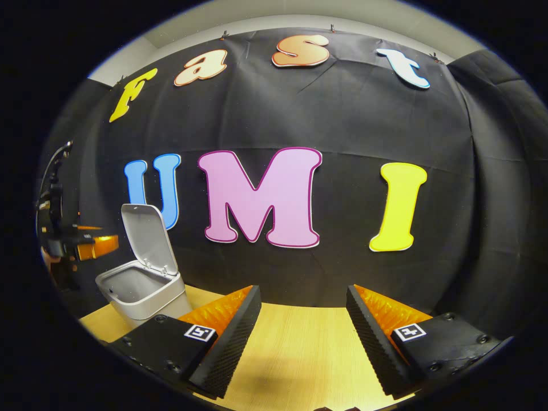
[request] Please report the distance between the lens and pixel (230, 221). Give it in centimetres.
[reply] 53.7
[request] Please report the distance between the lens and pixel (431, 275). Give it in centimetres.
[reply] 45.0
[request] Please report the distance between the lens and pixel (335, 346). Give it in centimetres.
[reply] 37.1
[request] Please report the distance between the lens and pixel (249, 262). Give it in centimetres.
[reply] 56.7
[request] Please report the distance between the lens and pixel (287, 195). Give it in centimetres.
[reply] 48.4
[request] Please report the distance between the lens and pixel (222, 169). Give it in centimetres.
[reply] 50.2
